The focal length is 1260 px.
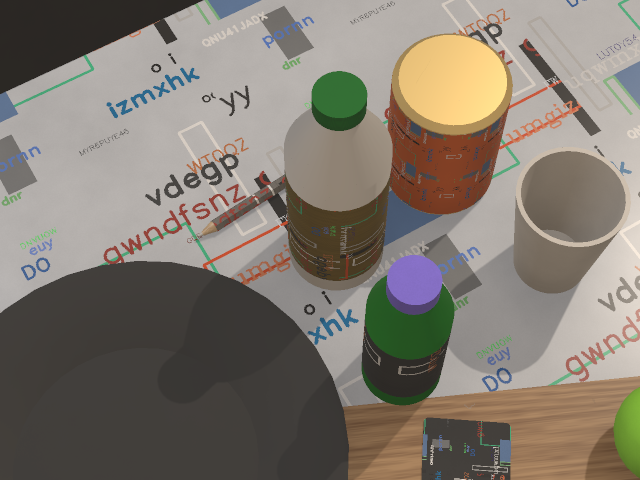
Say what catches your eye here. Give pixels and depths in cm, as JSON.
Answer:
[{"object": "cup", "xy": [568, 212], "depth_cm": 81.9}]

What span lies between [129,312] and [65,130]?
0.506 ft

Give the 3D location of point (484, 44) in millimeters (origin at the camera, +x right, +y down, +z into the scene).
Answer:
(102, -121, 779)

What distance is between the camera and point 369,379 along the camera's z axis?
77.8 centimetres

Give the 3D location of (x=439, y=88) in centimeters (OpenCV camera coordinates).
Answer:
(7.2, -9.2, 76.4)

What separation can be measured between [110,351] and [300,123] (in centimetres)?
20.4

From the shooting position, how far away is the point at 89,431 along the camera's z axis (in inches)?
30.57

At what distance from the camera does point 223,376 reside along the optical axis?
0.79m

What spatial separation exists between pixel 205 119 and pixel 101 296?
155mm

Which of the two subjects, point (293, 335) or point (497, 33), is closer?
point (293, 335)

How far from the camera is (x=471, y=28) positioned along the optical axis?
91.9 centimetres

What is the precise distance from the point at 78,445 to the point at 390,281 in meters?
0.23

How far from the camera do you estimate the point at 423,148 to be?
77.6 centimetres

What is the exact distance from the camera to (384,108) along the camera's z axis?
888mm

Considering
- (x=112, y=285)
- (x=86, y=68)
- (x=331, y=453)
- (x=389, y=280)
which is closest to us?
(x=389, y=280)

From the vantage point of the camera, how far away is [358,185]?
2.324 ft

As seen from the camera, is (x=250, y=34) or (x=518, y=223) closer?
(x=518, y=223)

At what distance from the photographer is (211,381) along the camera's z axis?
2.595 ft
